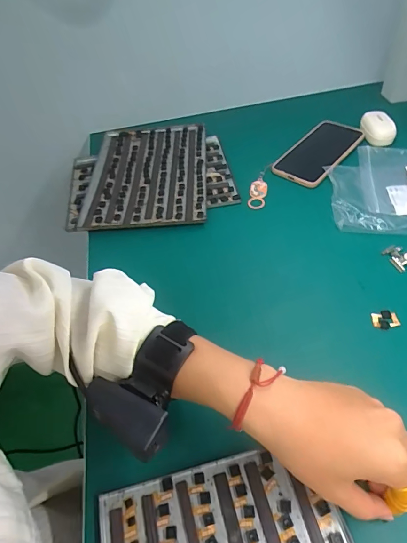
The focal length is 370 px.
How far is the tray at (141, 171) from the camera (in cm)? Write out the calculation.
Edge pixels: (80, 210), (206, 210)
Actual size across the line of sight ≈ 19.9 cm
Size in the image = 206 − 80 = 126 px
Distance = focal length × actual size ÷ size in the image = 370 × 19.9 ÷ 126 = 58.4 cm
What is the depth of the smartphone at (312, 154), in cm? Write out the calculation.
Edge pixels: (271, 170), (362, 132)
Actual size across the line of sight ≈ 15.4 cm
Size in the image = √((362 − 271)² + (170 − 132)²) = 99 px
Distance = focal length × actual size ÷ size in the image = 370 × 15.4 ÷ 99 = 57.6 cm
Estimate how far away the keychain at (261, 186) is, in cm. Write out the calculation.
Edge pixels: (265, 166), (258, 209)
Actual size across the line of sight ≈ 6.4 cm
Size in the image = √((265 − 258)² + (209 − 166)²) = 44 px
Distance = focal length × actual size ÷ size in the image = 370 × 6.4 ÷ 44 = 53.8 cm
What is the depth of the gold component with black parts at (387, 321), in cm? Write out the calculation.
Edge pixels: (371, 321), (400, 321)
Actual size across the line of sight ≈ 3.0 cm
Size in the image = 400 − 371 = 29 px
Distance = focal length × actual size ÷ size in the image = 370 × 3.0 ÷ 29 = 38.3 cm
